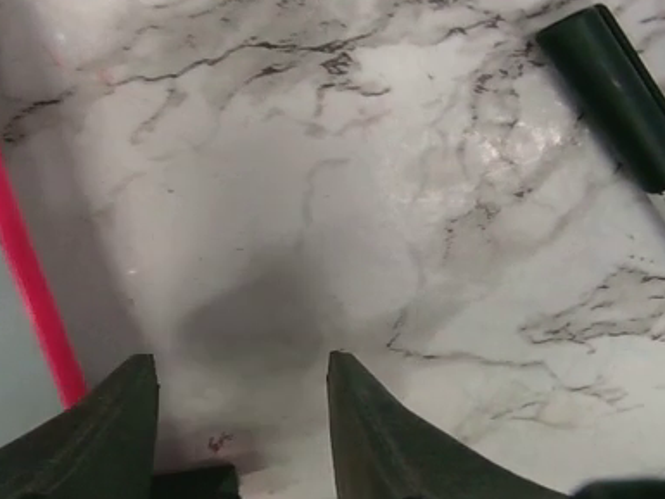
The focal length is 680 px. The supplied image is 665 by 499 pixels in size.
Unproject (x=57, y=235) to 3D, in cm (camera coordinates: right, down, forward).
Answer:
(-6.2, -0.3, 14.9)

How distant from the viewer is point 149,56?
137 mm

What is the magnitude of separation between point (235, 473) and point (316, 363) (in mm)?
36

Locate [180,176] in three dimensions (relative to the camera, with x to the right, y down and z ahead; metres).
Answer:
(-0.033, -0.016, 0.146)

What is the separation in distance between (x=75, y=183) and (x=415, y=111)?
75 mm

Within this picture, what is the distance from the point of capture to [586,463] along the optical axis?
0.592 ft

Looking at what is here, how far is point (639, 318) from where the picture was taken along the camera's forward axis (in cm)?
16.7

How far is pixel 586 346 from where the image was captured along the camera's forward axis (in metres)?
0.168

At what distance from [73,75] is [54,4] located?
0.014 metres

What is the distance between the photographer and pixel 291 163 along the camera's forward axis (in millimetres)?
147

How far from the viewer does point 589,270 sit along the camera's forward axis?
0.529 feet

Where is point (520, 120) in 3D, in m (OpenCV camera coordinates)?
(0.039, -0.027, 0.148)

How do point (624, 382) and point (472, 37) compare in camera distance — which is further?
point (624, 382)

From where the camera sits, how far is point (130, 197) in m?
0.147

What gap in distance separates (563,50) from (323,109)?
0.048 m

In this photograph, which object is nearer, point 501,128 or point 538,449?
point 501,128

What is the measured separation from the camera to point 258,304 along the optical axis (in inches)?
6.23

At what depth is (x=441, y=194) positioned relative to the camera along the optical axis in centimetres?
15.2

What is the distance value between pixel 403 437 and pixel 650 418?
0.351ft

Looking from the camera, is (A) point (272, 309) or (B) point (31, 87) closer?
(B) point (31, 87)

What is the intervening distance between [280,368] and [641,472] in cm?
10.0
